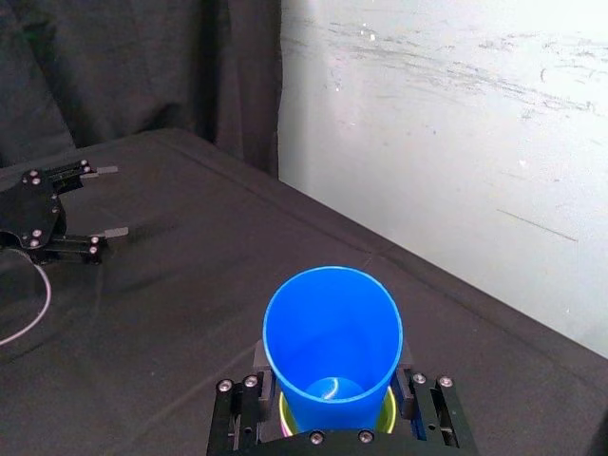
range to the spot at pixel (61, 123) ... 67.7cm
distant one of the spot at pixel (327, 259), the spot at pixel (571, 273) ... The spot at pixel (571, 273)
the spot at pixel (362, 74) observed depth ... 72.6cm
